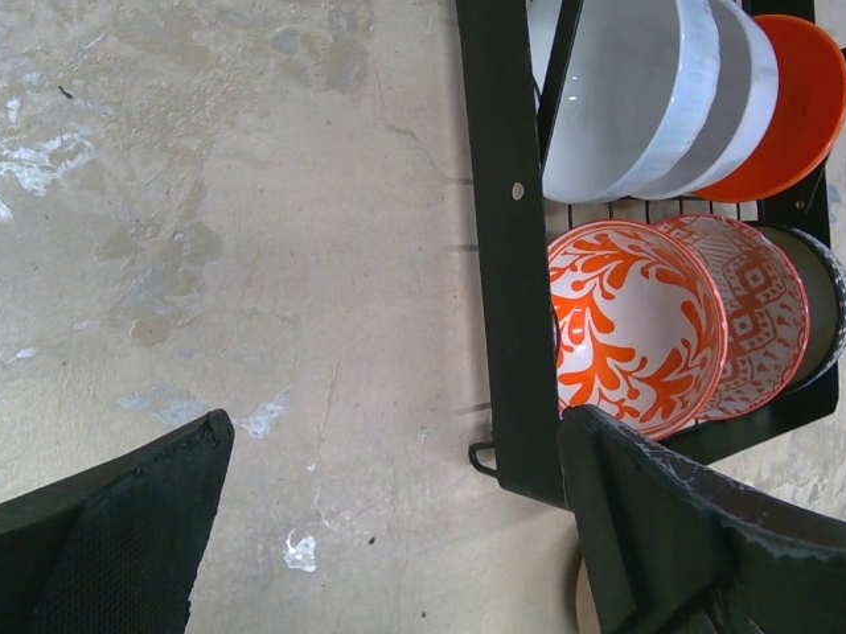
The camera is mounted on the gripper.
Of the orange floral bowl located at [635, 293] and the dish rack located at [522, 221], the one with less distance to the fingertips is the dish rack.
